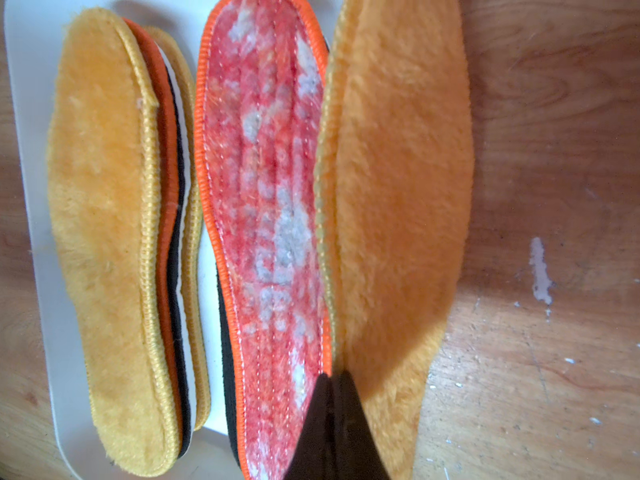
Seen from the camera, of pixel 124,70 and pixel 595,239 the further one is pixel 124,70.
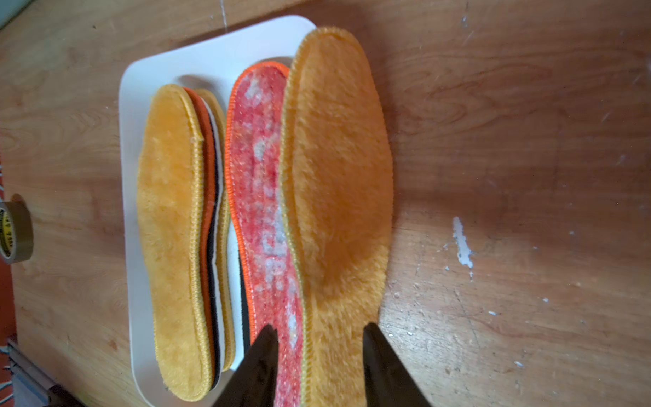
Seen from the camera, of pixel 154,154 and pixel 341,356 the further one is pixel 154,154.
